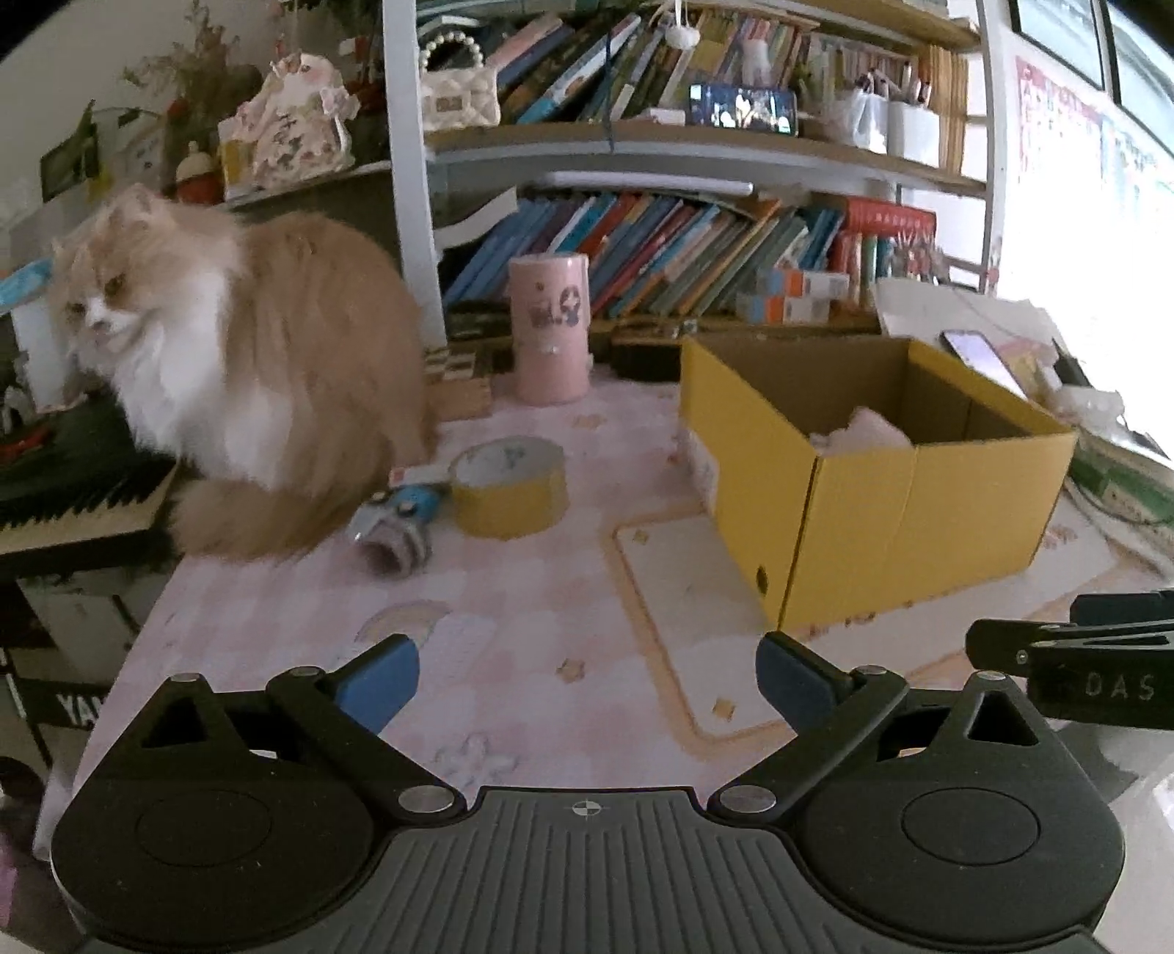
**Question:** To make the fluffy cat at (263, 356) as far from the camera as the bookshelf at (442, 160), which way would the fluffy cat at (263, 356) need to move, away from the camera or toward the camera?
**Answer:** away from the camera

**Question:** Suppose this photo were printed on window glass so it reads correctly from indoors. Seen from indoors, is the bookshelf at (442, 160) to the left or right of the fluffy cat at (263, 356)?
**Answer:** right

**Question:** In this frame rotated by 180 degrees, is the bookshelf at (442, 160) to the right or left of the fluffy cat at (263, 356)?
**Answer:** left

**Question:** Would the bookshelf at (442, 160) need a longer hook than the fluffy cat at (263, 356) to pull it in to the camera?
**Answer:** yes

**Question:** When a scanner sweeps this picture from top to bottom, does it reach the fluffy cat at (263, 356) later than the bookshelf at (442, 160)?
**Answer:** yes

